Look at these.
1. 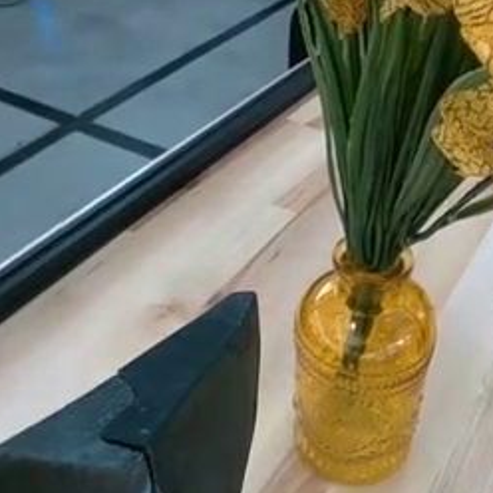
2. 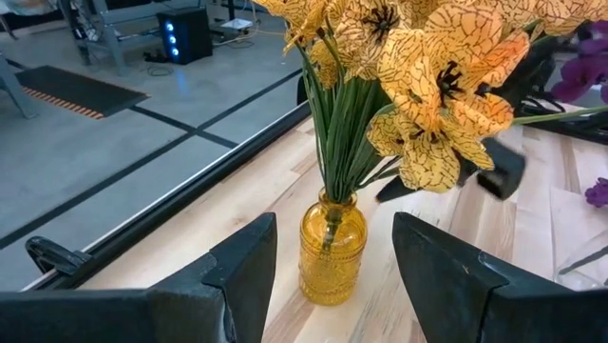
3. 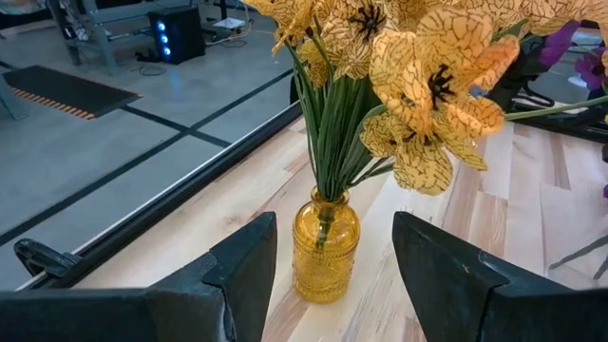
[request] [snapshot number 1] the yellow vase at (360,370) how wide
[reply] approx. 0.056 m
